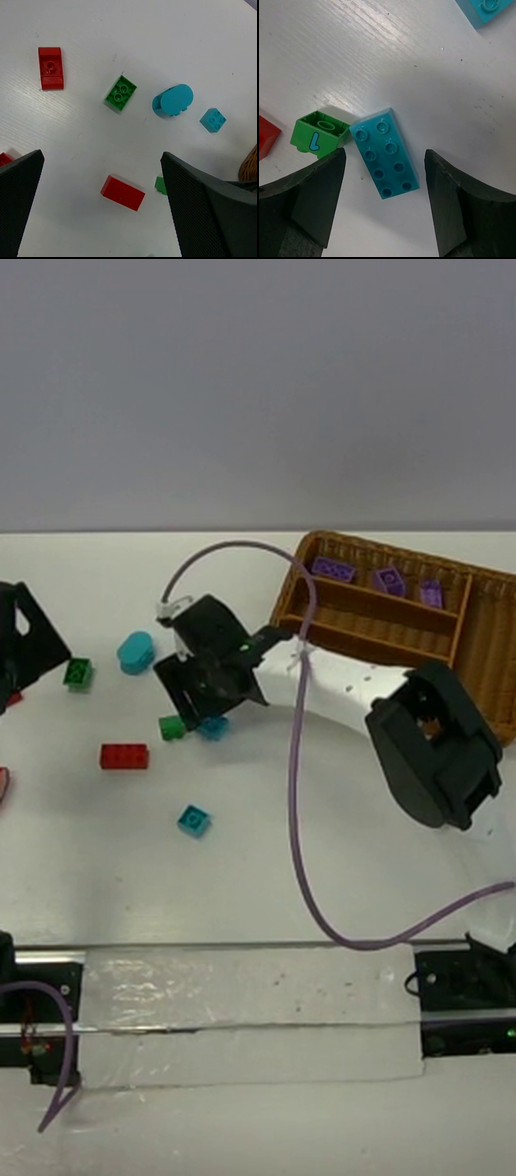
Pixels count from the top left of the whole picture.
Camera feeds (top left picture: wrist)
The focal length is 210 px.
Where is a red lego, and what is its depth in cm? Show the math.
Pixel: (122, 193)
Endpoints: (104, 184), (140, 202)
Apparent size = sqrt((140 - 104)**2 + (202 - 184)**2) = 40 px
Physical size ~ 6.5 cm
Distance from the camera = focal length * physical size / apparent size = 210 * 6.5 / 40 = 34.1 cm
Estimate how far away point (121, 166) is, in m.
0.340
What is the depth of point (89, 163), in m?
0.328
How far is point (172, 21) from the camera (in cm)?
36.5
